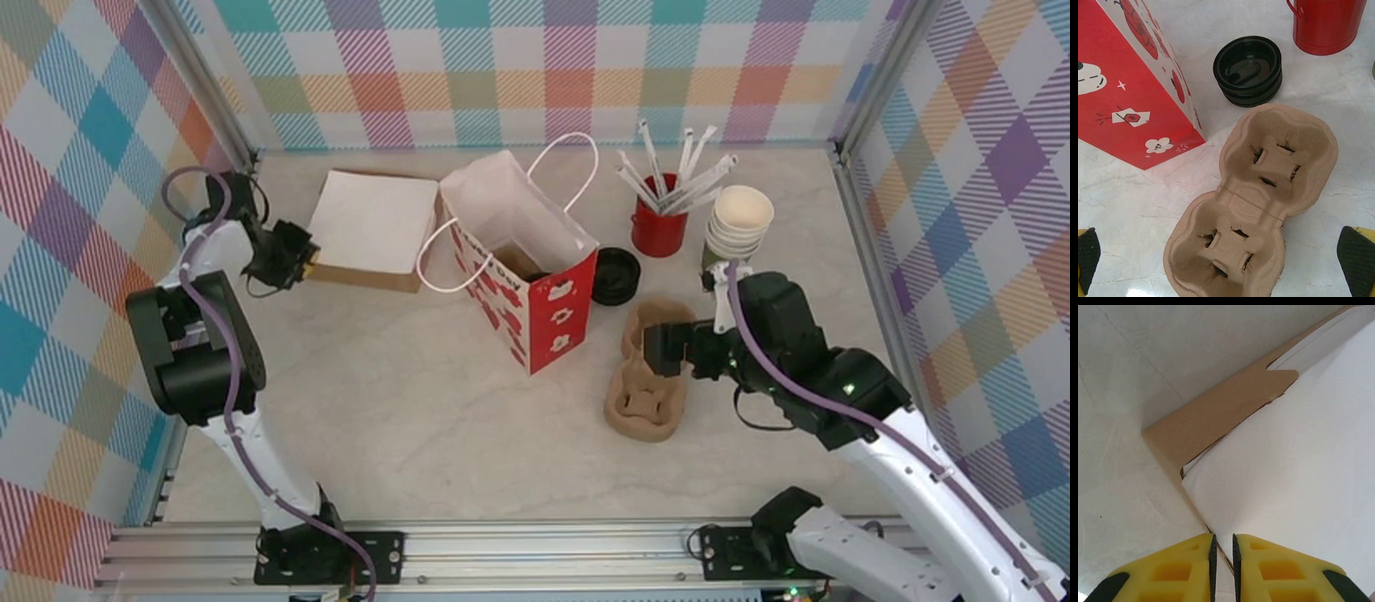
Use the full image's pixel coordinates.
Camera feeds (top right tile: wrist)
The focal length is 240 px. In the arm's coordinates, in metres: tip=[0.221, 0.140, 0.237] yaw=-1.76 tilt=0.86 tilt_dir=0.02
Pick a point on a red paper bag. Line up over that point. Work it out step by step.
Red paper bag: pixel (1093, 74)
Where the gripper would land: (1258, 243)
Offset right in the image ~ -0.106 m
Offset up in the image ~ 0.124 m
Image right, in the arm's axes = (cos(yaw), sin(yaw)) = (cos(-1.76), sin(-1.76)) = (-0.188, -0.982)
Image up, in the arm's axes = (-sin(yaw), cos(yaw)) = (0.982, -0.188)
Move = offset right * image right + offset up * image up = -0.106 * (-0.188, -0.982) + 0.124 * (0.982, -0.188) = (0.142, 0.081) m
Goal = tip + move = (0.221, 0.140) + (0.142, 0.081) = (0.363, 0.221) m
Length of the move = sqrt(0.142**2 + 0.081**2) = 0.163 m
Already lined up (within 0.02 m)? 0.163 >= 0.02, so no
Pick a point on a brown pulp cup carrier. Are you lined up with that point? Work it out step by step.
Brown pulp cup carrier: pixel (1257, 198)
Where the gripper would land: (1258, 243)
Offset right in the image ~ 0.004 m
Offset up in the image ~ 0.041 m
Image right, in the arm's axes = (cos(yaw), sin(yaw)) = (cos(-1.76), sin(-1.76)) = (-0.188, -0.982)
Image up, in the arm's axes = (-sin(yaw), cos(yaw)) = (0.982, -0.188)
Move = offset right * image right + offset up * image up = 0.004 * (-0.188, -0.982) + 0.041 * (0.982, -0.188) = (0.040, -0.012) m
Goal = tip + move = (0.221, 0.140) + (0.040, -0.012) = (0.261, 0.128) m
Length of the move = sqrt(0.040**2 + (-0.012)**2) = 0.042 m
Lined up (within 0.02 m)? 0.042 >= 0.02, so no
